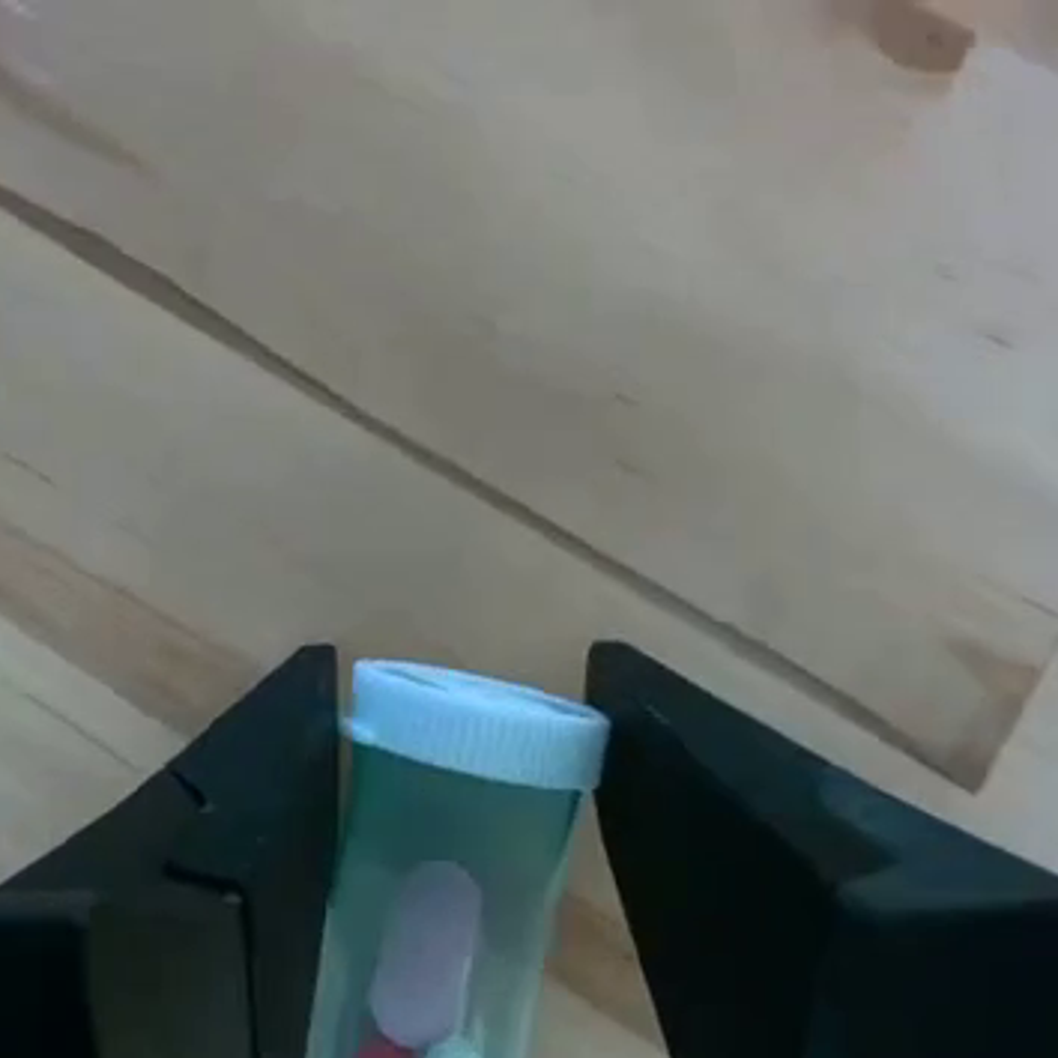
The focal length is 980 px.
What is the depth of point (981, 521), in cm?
12.0
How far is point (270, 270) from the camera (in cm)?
13.3
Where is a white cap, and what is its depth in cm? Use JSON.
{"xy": [476, 727], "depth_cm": 9.0}
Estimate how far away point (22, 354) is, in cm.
13.3
